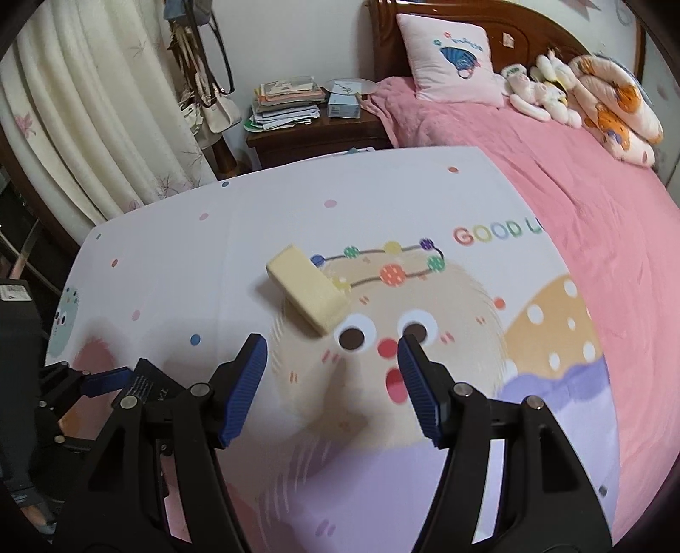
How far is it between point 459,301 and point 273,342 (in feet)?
0.492

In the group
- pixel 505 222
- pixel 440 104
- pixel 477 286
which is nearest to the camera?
pixel 477 286

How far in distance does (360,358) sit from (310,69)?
1.207m

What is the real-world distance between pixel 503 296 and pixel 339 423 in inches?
6.49

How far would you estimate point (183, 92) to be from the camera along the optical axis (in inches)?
24.19

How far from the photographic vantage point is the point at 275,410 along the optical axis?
16.1 cm

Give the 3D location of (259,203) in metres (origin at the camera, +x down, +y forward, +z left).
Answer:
(-0.075, 0.288, 0.087)

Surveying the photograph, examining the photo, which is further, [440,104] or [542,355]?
[440,104]

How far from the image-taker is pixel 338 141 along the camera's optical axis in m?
0.832

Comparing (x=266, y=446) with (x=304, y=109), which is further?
(x=304, y=109)

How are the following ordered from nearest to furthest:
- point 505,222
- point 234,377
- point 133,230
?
point 234,377 → point 505,222 → point 133,230

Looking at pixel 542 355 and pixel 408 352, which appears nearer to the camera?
pixel 408 352

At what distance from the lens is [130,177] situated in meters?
0.425

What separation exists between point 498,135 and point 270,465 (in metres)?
0.861

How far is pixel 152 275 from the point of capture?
249mm

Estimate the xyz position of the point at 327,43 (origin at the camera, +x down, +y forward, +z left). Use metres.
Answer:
(-0.977, 0.821, 0.034)

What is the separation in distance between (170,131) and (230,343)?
633 mm

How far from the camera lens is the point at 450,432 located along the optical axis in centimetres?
6.4

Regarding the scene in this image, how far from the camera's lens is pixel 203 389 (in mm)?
75

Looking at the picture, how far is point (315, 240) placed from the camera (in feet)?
0.802

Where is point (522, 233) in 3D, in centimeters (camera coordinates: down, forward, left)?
(-3.7, 22.1, -19.7)

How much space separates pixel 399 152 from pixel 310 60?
37.93 inches

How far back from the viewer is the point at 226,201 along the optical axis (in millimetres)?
300
